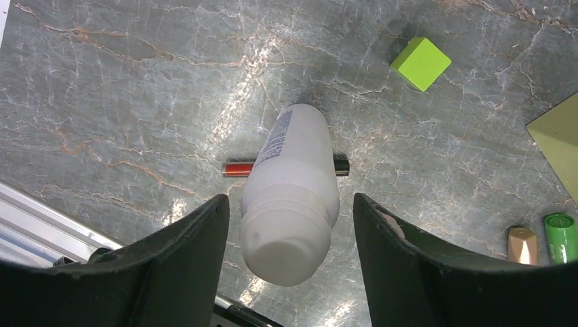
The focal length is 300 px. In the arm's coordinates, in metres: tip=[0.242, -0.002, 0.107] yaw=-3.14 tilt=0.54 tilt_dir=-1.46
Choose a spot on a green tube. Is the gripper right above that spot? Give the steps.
Green tube: pixel (559, 221)
Spot straight below the gripper: (289, 201)
Gap right in the picture ~ 0.218 m
Gap up in the picture ~ -0.060 m
Picture right, in the arm's axes = (cos(yaw), sin(yaw)) = (cos(-3.14), sin(-3.14)) = (-1.000, -0.002)
Picture up, in the arm's axes = (-sin(yaw), cos(yaw)) = (0.002, -1.000)
Move = gap right * picture right + gap up * picture up = 0.218 * (-1.000, -0.002) + (-0.060) * (0.002, -1.000) = (-0.218, 0.060) m
New position = tip + move = (0.242, -0.002) + (-0.218, 0.060) = (0.024, 0.058) m
Distance to move = sqrt((-0.218)**2 + 0.060**2) = 0.226 m
Lined up (within 0.02 m)? 0.226 >= 0.02, so no
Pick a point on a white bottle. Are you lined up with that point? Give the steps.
White bottle: pixel (290, 197)
Spot straight below the gripper: (289, 201)
Gap right in the picture ~ 0.003 m
Gap up in the picture ~ 0.019 m
Picture right, in the arm's axes = (cos(yaw), sin(yaw)) = (cos(-3.14), sin(-3.14)) = (-1.000, -0.002)
Picture up, in the arm's axes = (-sin(yaw), cos(yaw)) = (0.002, -1.000)
Move = gap right * picture right + gap up * picture up = 0.003 * (-1.000, -0.002) + 0.019 * (0.002, -1.000) = (-0.003, -0.019) m
New position = tip + move = (0.242, -0.002) + (-0.003, -0.019) = (0.239, -0.021) m
Distance to move = sqrt((-0.003)**2 + (-0.019)**2) = 0.019 m
Lined up (within 0.02 m)? 0.019 < 0.02, so yes
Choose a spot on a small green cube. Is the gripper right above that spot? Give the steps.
Small green cube: pixel (420, 64)
Spot straight below the gripper: (289, 201)
Gap right in the picture ~ 0.080 m
Gap up in the picture ~ 0.064 m
Picture right, in the arm's axes = (cos(yaw), sin(yaw)) = (cos(-3.14), sin(-3.14)) = (-1.000, -0.002)
Picture up, in the arm's axes = (-sin(yaw), cos(yaw)) = (0.002, -1.000)
Move = gap right * picture right + gap up * picture up = 0.080 * (-1.000, -0.002) + 0.064 * (0.002, -1.000) = (-0.080, -0.064) m
New position = tip + move = (0.242, -0.002) + (-0.080, -0.064) = (0.162, -0.066) m
Distance to move = sqrt((-0.080)**2 + (-0.064)**2) = 0.102 m
Lined up (within 0.02 m)? 0.102 >= 0.02, so no
